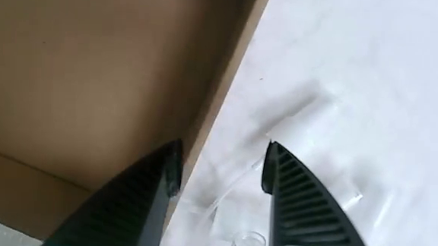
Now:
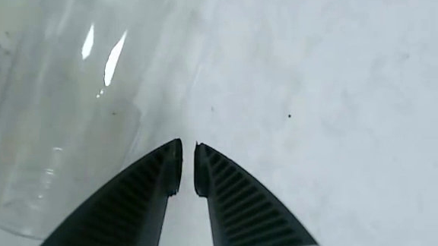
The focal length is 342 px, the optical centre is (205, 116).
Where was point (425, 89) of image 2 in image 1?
out of view
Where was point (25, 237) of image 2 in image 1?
out of view
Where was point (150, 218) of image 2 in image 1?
on the gripper
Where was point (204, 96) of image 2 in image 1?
out of view
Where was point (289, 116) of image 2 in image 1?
out of view
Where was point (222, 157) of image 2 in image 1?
on the gripper
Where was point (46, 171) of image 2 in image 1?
out of view
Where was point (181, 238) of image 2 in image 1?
out of view
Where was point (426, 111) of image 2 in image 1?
out of view
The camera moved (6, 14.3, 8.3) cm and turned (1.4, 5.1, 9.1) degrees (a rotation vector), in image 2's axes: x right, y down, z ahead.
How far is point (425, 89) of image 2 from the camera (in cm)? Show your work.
Same point in image 1: out of view, so can't triangulate
Estimated depth ≈ 14.9 cm
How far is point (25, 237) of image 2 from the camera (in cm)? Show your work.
Same point in image 1: out of view, so can't triangulate
Estimated depth ≈ 13.8 cm
